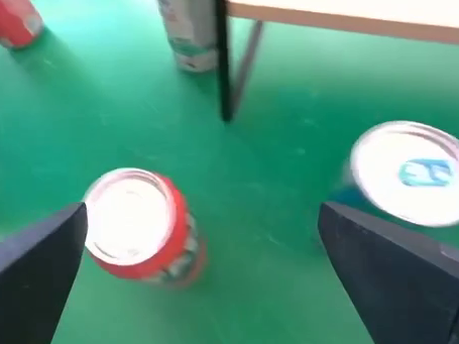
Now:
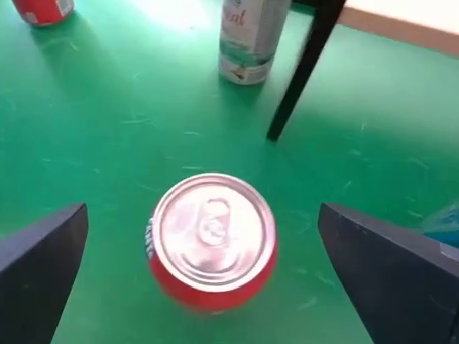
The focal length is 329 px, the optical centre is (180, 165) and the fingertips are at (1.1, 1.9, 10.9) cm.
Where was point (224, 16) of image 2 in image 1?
[163, 17]
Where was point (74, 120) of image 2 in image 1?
[55, 129]
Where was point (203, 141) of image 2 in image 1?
[165, 131]
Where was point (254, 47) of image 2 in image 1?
[194, 39]
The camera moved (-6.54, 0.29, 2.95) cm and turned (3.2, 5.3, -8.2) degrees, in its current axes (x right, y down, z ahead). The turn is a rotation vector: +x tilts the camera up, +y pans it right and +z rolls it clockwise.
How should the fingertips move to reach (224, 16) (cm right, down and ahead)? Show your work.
In image 1: (163, 17)
Lens distortion: small
With the camera's turn undone = (163, 17) rotated by (-3.2, -5.3, 8.2) degrees = (153, 35)
Shift in x = 153 - 224 = -71 px
Pixels from centre = 153 - 180 = -27 px
Depth = (focal length * move right - pixels from centre * move ahead) / shift = (329 * (-6.54) - (-27) * 2.95) / (-71) = (-2151.66 - (-79.65)) / (-71) = -2072.01 / (-71) = 29.2 cm
Right of the camera = (x - centre x) * depth / focal length = (224 - 180) * 29.2 / 329 = 3.9 cm
Down from the camera = (y - centre y) * depth / focal length = (16 - 165) * 29.2 / 329 = -13.2 cm
From the fingertips = (right, down, depth) - fingertips = (3.9, -13.2, 29.2) - (1.1, 1.9, 10.9) = (2.8, -15.1, 18.3) cm
Between the fingers? no
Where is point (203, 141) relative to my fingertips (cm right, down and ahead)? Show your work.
In image 1: (165, 131)
Lens distortion: small
With the camera's turn undone = (165, 131) rotated by (-3.2, -5.3, 8.2) degrees = (138, 145)
Shift in x = 138 - 203 = -65 px
Pixels from centre = 138 - 180 = -42 px
Depth = (focal length * move right - pixels from centre * move ahead) / shift = (329 * (-6.54) - (-42) * 2.95) / (-65) = (-2151.66 - (-123.9)) / (-65) = -2027.76 / (-65) = 31.2 cm
Right of the camera = (x - centre x) * depth / focal length = (203 - 180) * 31.2 / 329 = 2.2 cm
Down from the camera = (y - centre y) * depth / focal length = (141 - 165) * 31.2 / 329 = -2.3 cm
From the fingertips = (right, down, depth) - fingertips = (2.2, -2.3, 31.2) - (1.1, 1.9, 10.9) = (1.1, -4.2, 20.3) cm
Between the fingers? no
